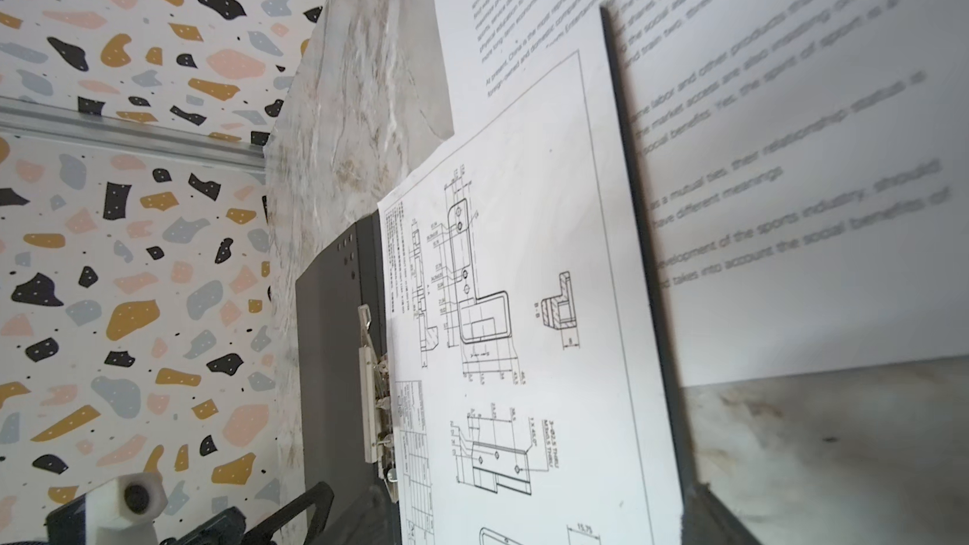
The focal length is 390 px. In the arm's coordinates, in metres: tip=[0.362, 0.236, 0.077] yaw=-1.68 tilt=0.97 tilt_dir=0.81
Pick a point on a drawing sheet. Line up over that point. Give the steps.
Drawing sheet: at (540, 495)
Spot straight below the gripper: (655, 449)
Gap right in the image ≈ -0.057 m
Gap up in the image ≈ -0.032 m
Image right, in the arm's axes = (cos(yaw), sin(yaw)) = (cos(-1.68), sin(-1.68)) = (-0.109, -0.994)
Image up, in the arm's axes = (-sin(yaw), cos(yaw)) = (0.994, -0.109)
Move = gap right * image right + gap up * image up = -0.057 * (-0.109, -0.994) + (-0.032) * (0.994, -0.109) = (-0.026, 0.060) m
Target = tip + move = (0.362, 0.236) + (-0.026, 0.060) = (0.336, 0.296) m
Distance to move = sqrt((-0.026)^2 + 0.060^2) = 0.065 m
Lined up already (within 0.02 m)? 0.065 >= 0.02, so no
